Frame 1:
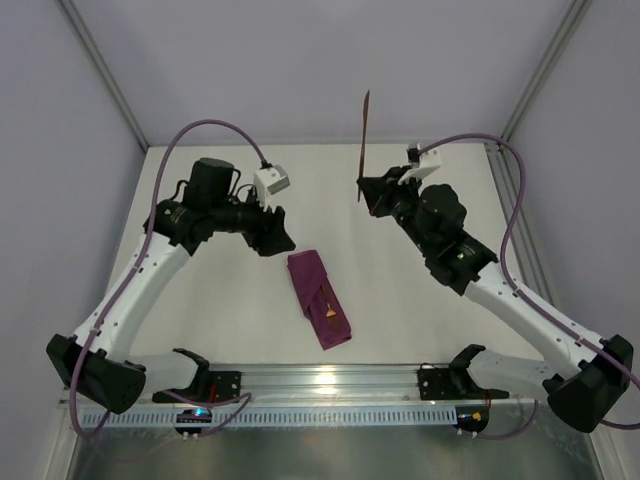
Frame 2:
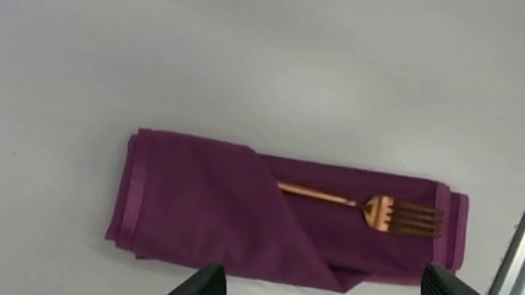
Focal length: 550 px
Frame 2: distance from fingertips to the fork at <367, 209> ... 26.1 centimetres
